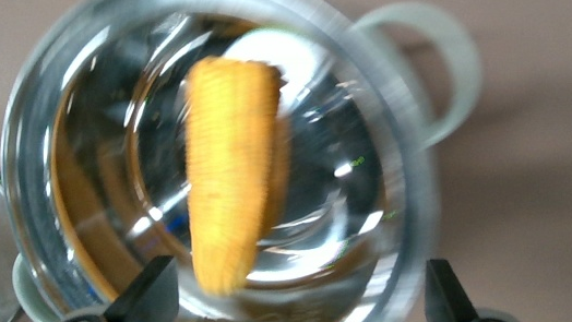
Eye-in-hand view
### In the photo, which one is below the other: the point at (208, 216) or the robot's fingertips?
The robot's fingertips

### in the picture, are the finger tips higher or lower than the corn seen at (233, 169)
Lower

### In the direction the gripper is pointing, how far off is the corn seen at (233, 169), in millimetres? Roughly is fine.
Approx. 77mm

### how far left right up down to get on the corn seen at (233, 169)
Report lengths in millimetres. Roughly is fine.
Left 45mm, up 20mm

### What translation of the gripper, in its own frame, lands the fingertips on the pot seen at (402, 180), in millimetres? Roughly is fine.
Right 46mm, up 21mm, forward 52mm

